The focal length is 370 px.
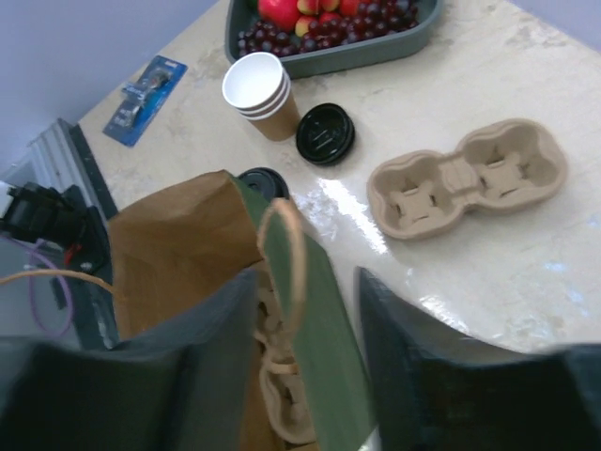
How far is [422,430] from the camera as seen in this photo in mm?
66

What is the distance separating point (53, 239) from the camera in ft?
2.016

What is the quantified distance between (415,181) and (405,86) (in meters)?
0.175

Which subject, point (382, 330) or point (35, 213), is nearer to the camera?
point (382, 330)

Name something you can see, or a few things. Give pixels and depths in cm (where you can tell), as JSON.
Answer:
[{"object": "fruit tray", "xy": [376, 54], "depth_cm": 55.1}, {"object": "twine handle", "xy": [299, 258]}, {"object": "loose lid", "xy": [326, 132], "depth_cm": 54.8}, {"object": "bag", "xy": [335, 399]}]

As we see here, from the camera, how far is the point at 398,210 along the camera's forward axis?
0.480 metres

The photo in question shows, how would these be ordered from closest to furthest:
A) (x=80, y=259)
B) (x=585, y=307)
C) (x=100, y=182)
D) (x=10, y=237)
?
(x=585, y=307)
(x=10, y=237)
(x=80, y=259)
(x=100, y=182)

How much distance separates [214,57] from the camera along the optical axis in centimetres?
71.1

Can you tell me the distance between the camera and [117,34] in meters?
0.727

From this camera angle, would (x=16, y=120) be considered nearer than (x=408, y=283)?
No

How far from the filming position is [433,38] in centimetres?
56.8

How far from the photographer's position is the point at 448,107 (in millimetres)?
524

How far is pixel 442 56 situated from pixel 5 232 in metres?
0.706

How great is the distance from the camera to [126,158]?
70.0 cm

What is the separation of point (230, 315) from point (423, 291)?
39.5cm

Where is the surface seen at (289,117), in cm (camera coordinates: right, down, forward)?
(-2.7, -16.7, 54.4)

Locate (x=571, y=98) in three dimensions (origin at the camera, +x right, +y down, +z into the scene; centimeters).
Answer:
(34.2, -17.3, 47.4)

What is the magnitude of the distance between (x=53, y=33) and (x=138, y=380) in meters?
0.858
